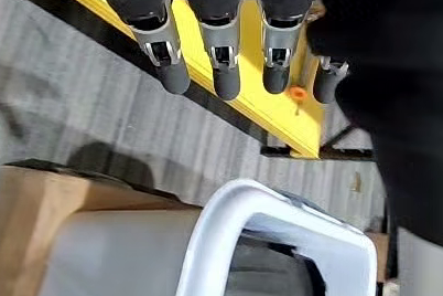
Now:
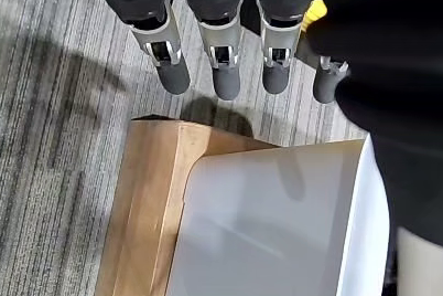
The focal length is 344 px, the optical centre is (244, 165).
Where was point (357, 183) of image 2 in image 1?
[189, 265]
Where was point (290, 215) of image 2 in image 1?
[141, 288]
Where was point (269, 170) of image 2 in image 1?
[130, 236]
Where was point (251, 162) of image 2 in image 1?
[116, 226]
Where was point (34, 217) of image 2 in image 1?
out of view
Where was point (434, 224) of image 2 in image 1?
on the gripper
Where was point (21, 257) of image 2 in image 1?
out of view
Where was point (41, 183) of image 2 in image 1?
out of view
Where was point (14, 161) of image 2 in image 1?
out of view
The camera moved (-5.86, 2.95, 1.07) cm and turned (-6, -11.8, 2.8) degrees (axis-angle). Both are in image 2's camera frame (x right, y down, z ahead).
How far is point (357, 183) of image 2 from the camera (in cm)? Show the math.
Same point in image 1: (189, 265)
Lens distortion: small
Without the rotation = (189, 265) rotated by (6, 11.8, -2.8) degrees = (265, 227)
Shift in x = 265 - 357 = -92 px
Pixels from centre = 265 - 244 = 21 px
Depth = (focal length * move right - pixels from centre * move ahead) / shift = (344 * (-5.86) - 21 * 1.07) / (-92) = (-2015.84 - 22.47) / (-92) = -2038.31 / (-92) = 22.2 cm
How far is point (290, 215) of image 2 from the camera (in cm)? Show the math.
Same point in image 1: (141, 288)
Lens distortion: small
Without the rotation = (141, 288) rotated by (6, 11.8, -2.8) degrees = (221, 248)
Shift in x = 221 - 290 = -69 px
Pixels from centre = 221 - 244 = -23 px
Depth = (focal length * move right - pixels from centre * move ahead) / shift = (344 * (-5.86) - (-23) * 1.07) / (-69) = (-2015.84 - (-24.61)) / (-69) = -1991.23 / (-69) = 28.9 cm
